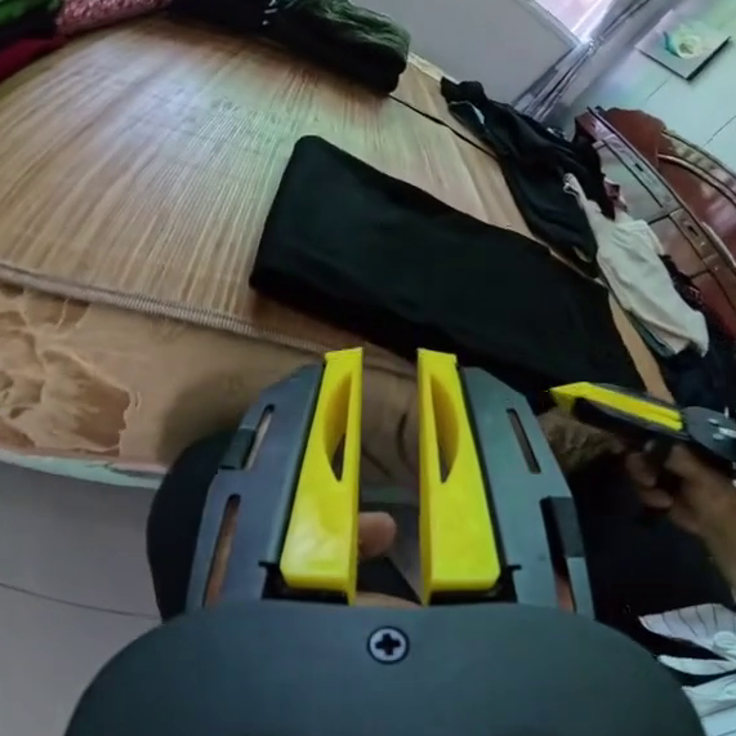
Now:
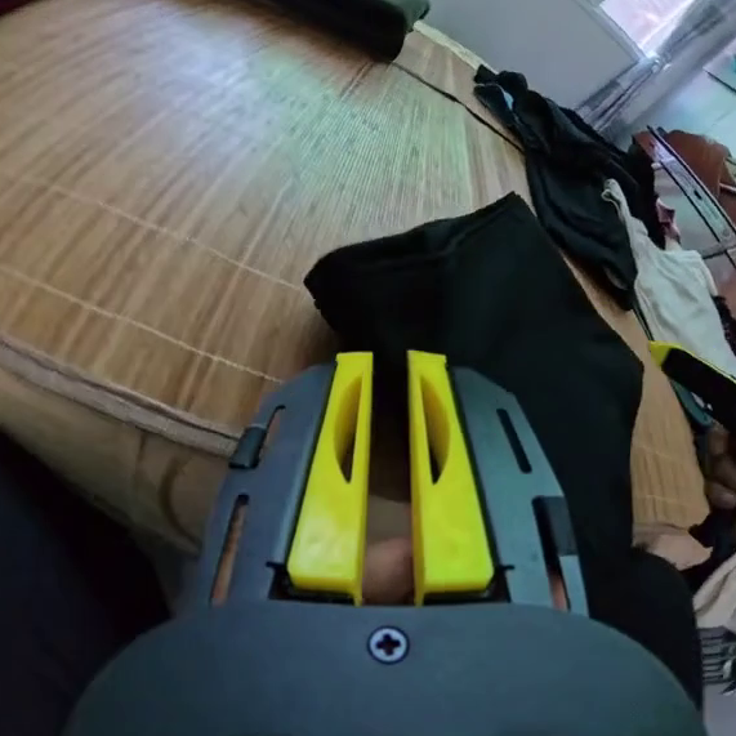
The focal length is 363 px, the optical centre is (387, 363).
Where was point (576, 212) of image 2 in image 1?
[546, 206]
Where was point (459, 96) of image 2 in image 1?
[442, 117]
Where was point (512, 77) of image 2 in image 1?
[473, 88]
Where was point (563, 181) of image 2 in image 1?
[533, 181]
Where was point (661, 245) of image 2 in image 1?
[612, 217]
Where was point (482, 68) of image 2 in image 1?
[445, 81]
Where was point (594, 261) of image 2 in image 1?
[565, 243]
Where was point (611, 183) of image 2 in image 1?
[569, 177]
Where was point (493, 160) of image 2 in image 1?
[483, 175]
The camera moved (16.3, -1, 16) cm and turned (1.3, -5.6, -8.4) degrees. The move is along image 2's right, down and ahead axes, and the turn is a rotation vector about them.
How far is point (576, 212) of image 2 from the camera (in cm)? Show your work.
In image 1: (546, 206)
Lens distortion: too large to triangulate
Estimated depth ≈ 60.2 cm
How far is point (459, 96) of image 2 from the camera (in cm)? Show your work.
In image 1: (442, 117)
Lens distortion: too large to triangulate
Estimated depth ≈ 67.6 cm
